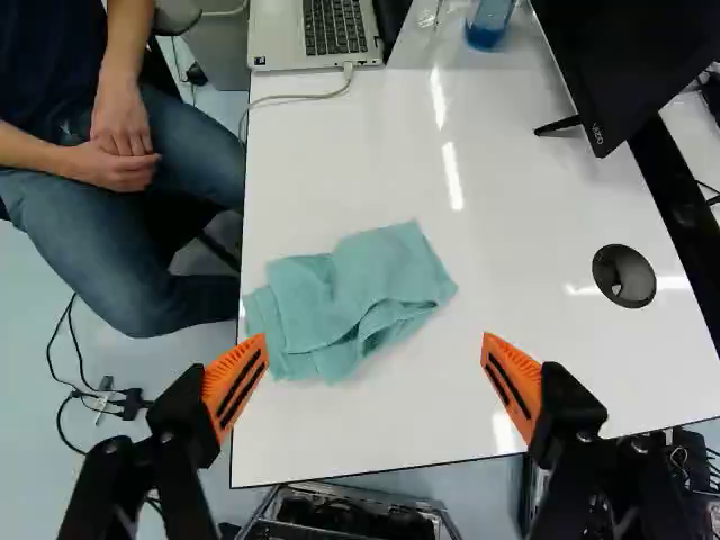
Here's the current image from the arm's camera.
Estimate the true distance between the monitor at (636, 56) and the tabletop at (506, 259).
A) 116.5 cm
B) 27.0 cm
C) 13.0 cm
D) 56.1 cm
B) 27.0 cm
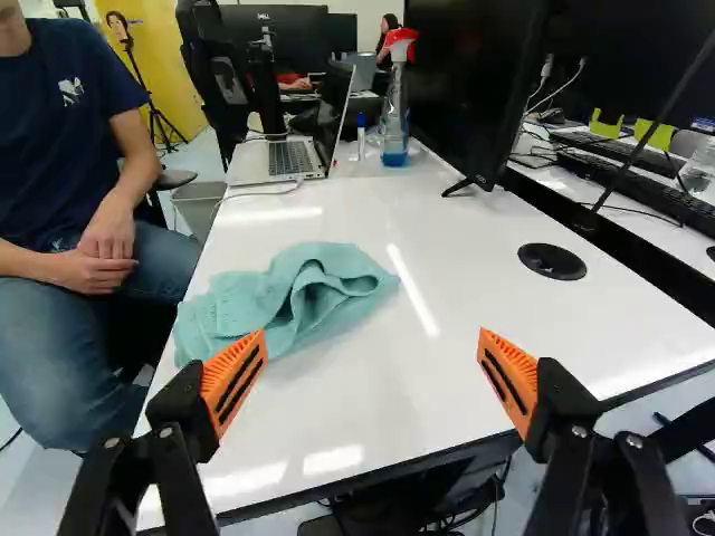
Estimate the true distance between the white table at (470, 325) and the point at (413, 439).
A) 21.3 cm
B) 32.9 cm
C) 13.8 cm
C) 13.8 cm
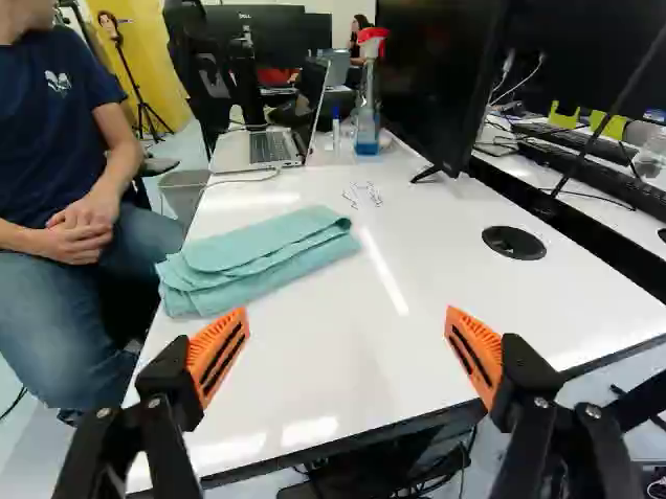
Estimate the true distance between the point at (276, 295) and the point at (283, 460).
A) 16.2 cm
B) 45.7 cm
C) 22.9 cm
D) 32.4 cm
A) 16.2 cm
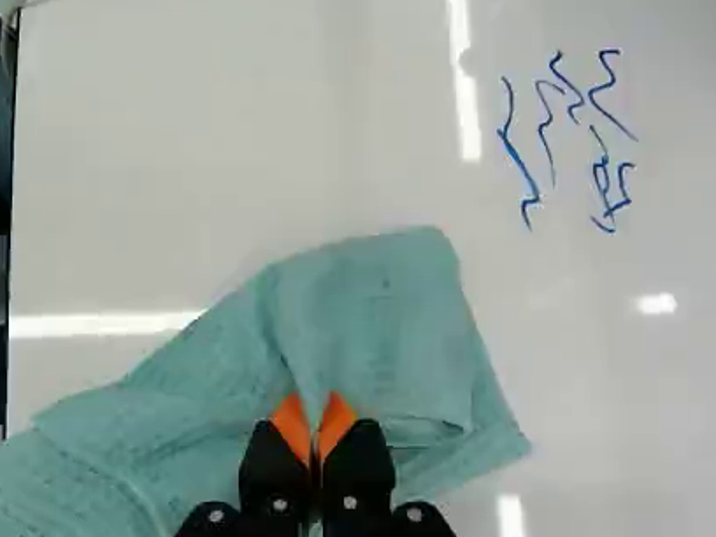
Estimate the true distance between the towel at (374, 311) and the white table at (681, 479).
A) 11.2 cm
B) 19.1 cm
B) 19.1 cm
